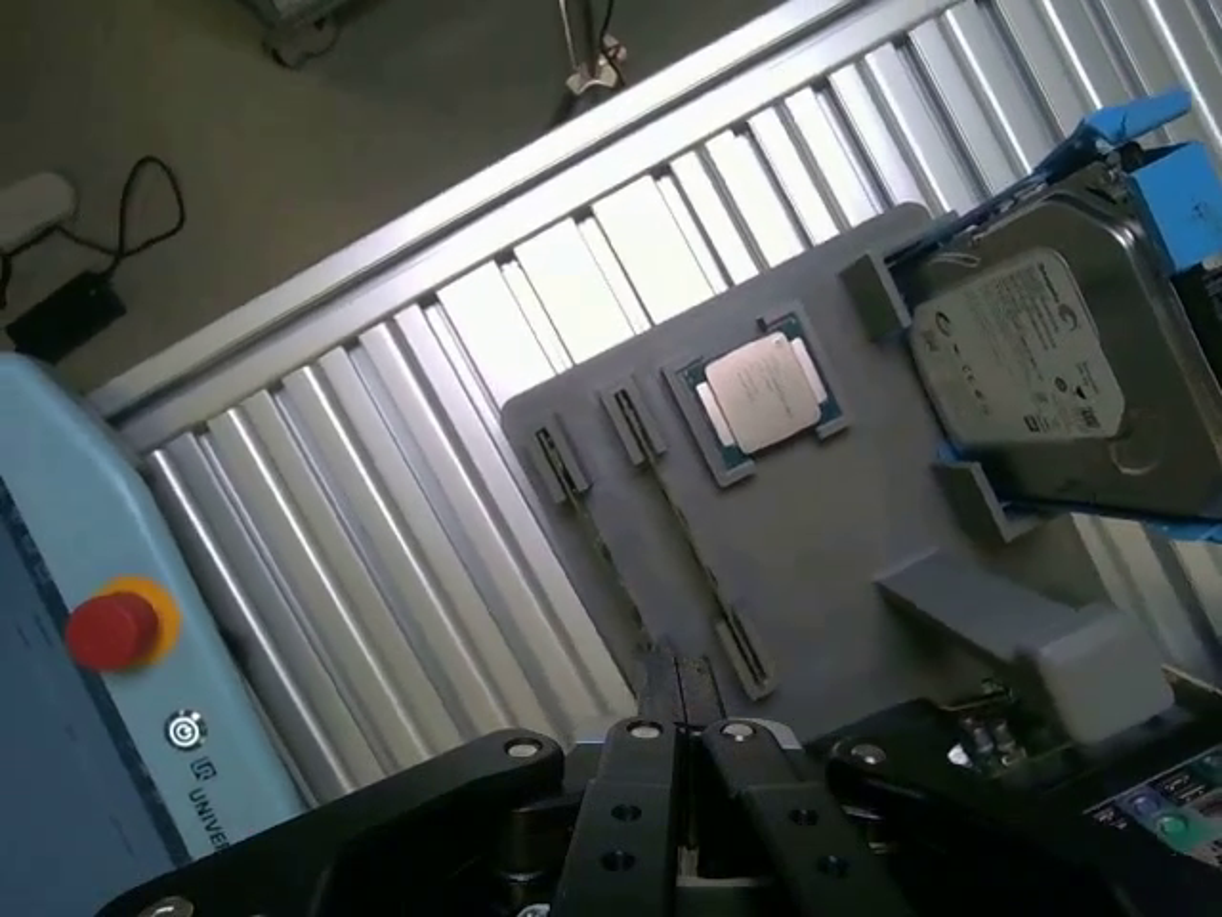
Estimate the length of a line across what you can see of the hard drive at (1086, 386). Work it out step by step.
True span: about 10.2 cm
Edges: (1015, 199), (1134, 512)
Apparent span = sqrt((1134 - 1015)^2 + (512 - 199)^2) = 335 px
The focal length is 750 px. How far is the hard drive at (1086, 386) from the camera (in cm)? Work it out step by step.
Distance = focal length * true span / apparent span = 750 * 10.2 / 335 = 22.8 cm
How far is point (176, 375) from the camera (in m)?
0.341
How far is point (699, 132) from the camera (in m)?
0.335
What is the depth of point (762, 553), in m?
0.332
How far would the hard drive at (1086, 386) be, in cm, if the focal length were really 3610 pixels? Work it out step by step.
Distance = focal length * true span / apparent span = 3610 * 10.2 / 335 = 109.9 cm
